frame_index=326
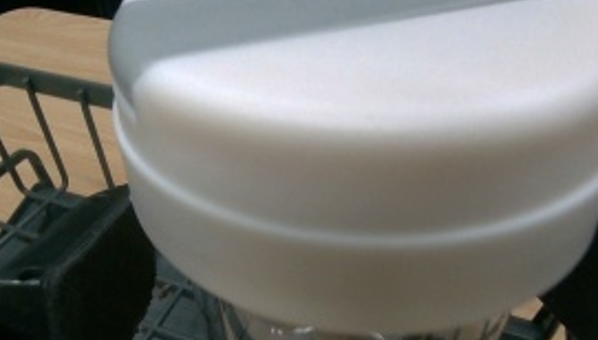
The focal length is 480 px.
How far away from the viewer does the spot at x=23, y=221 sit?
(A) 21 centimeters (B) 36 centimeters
A
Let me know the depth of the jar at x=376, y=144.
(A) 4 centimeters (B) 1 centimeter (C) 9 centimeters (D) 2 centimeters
A
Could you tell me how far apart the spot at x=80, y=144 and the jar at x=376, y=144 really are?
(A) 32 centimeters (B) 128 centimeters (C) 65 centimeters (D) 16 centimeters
A
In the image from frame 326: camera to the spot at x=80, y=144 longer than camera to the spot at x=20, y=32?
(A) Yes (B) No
B
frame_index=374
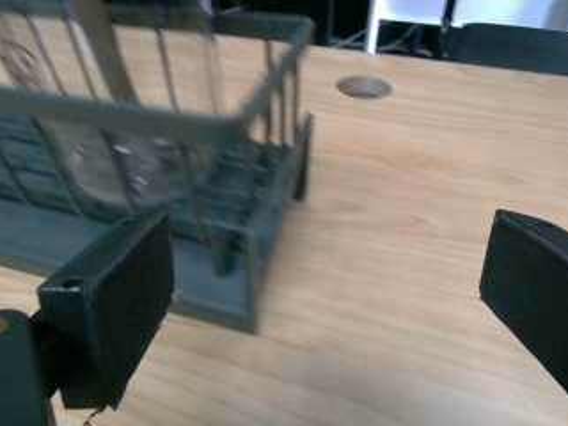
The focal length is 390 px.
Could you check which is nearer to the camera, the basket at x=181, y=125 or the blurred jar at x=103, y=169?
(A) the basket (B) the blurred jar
A
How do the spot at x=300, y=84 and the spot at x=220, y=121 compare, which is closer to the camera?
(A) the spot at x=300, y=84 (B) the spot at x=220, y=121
B
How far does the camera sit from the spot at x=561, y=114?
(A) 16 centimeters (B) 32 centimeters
B
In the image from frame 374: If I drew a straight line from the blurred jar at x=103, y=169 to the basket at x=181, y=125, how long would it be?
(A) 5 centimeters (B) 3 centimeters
A
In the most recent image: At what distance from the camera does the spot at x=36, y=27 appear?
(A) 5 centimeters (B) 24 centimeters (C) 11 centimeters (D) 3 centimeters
C
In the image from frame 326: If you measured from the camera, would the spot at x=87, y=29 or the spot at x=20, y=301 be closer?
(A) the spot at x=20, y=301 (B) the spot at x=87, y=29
A
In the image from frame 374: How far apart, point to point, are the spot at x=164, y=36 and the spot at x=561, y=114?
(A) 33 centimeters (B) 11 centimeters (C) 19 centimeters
A
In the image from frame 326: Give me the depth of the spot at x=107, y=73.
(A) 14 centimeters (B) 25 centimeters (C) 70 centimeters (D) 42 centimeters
D
